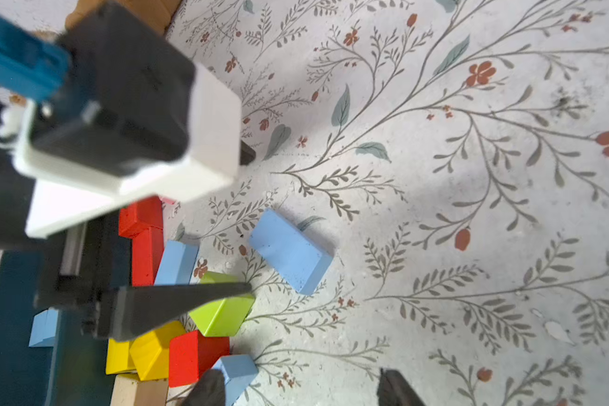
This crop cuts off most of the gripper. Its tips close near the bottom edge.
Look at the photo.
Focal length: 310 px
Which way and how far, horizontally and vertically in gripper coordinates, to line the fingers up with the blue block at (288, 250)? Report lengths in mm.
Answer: left 11 millimeters, then down 28 millimeters
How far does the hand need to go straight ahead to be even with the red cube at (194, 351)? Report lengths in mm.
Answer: 85 millimeters
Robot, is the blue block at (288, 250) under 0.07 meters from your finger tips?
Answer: no
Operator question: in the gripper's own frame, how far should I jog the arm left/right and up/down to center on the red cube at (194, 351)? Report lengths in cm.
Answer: left 7.3 centimeters, then down 8.5 centimeters
